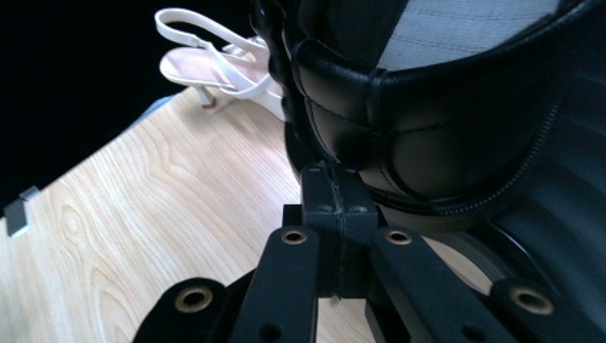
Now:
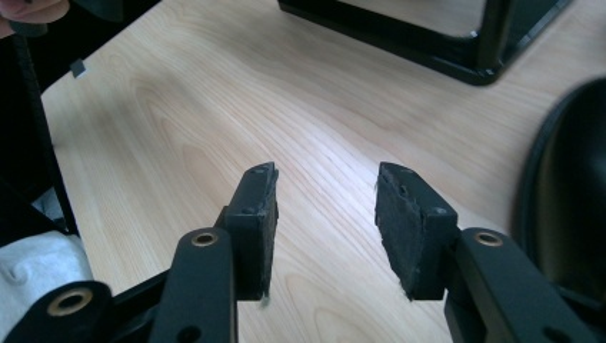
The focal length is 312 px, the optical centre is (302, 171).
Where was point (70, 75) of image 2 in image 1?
[4, 226]
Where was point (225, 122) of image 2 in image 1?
out of view
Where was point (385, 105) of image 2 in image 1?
out of view
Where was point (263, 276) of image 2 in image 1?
on the gripper
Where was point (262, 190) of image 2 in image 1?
on the gripper
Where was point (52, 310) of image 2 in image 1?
on the gripper
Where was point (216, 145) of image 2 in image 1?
out of view
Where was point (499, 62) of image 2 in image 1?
out of view
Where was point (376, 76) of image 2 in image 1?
out of view
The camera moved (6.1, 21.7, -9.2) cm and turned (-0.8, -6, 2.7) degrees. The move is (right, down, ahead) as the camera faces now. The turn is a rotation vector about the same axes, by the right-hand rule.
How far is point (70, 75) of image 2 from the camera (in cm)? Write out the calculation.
Same point in image 1: (4, 226)
Lens distortion: small
With the camera's turn undone = (4, 226) rotated by (0.8, 6, -2.7) degrees = (64, 229)
Parallax in y = 229 - 75 = 154 px
Pixels from centre = 229 - 171 = 58 px
Depth = (focal length * move down - pixels from centre * move ahead) / parallax = (312 * 21.7 - 58 * (-9.2)) / 154 = (6770.4 - (-533.6)) / 154 = 7304 / 154 = 47.4 cm
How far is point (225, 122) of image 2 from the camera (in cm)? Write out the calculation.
Same point in image 1: out of view, so can't triangulate
Depth ~ 30.5 cm
